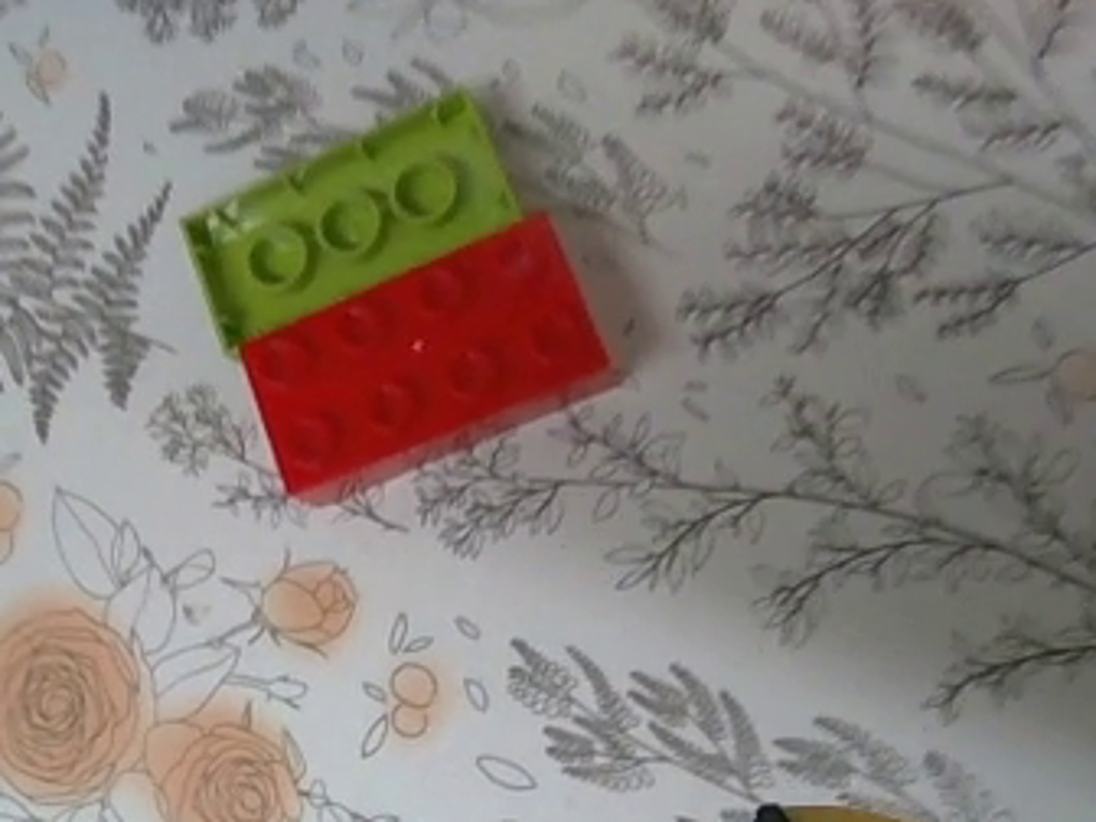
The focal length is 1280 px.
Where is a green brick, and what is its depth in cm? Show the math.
Location: (412, 190)
Opposite edges: (203, 285), (494, 153)
Apparent span = √((494 − 203)² + (285 − 153)²) = 320 px
True span ≈ 6.4 cm
Distance from the camera = focal length × true span / apparent span = 1280 × 6.4 / 320 = 25.6 cm
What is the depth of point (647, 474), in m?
0.236
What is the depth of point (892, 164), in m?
0.235
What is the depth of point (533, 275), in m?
0.229
